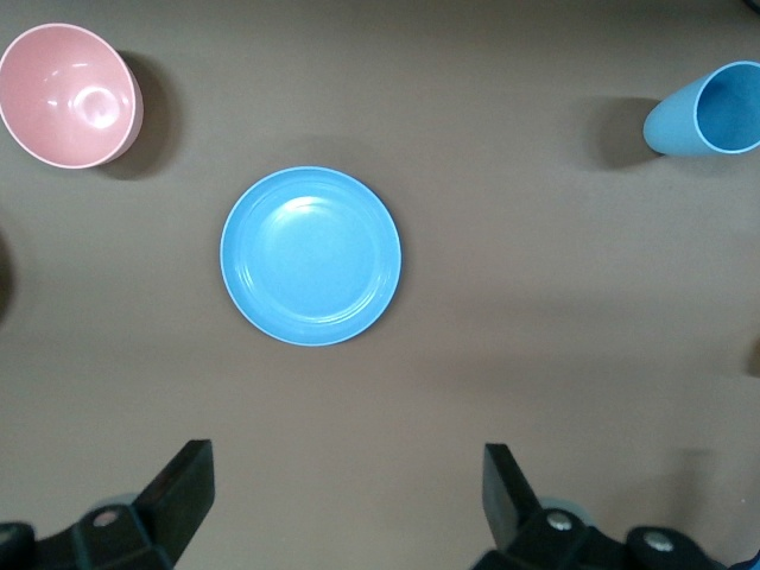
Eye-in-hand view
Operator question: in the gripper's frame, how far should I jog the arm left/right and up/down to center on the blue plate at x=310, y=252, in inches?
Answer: Left 2.7in / up 2.2in
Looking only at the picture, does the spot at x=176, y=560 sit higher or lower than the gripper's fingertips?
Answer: Lower
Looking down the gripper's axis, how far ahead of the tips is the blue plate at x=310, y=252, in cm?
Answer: 36.7cm
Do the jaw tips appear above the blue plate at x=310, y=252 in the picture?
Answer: No
